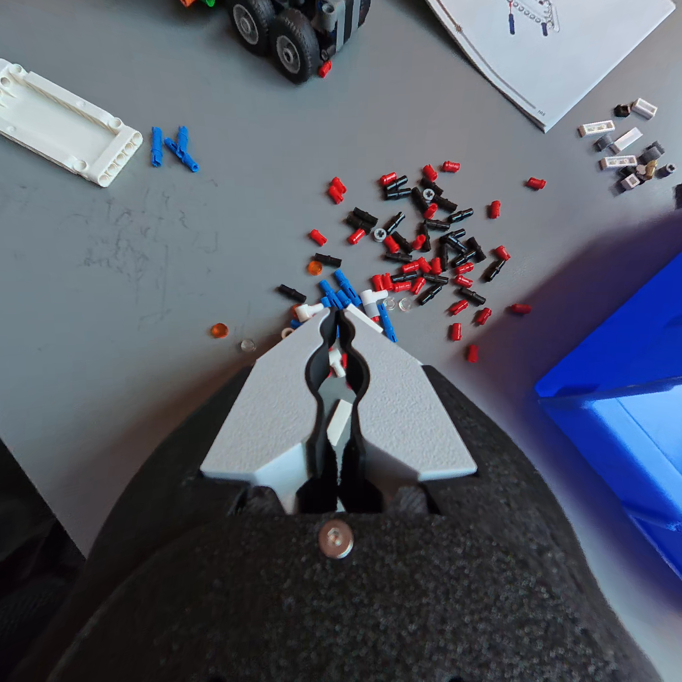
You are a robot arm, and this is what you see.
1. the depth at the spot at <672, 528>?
About 0.117 metres
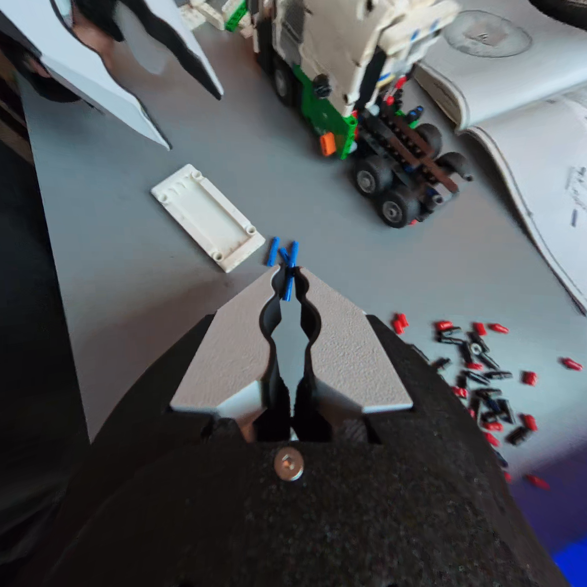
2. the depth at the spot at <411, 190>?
About 0.180 metres
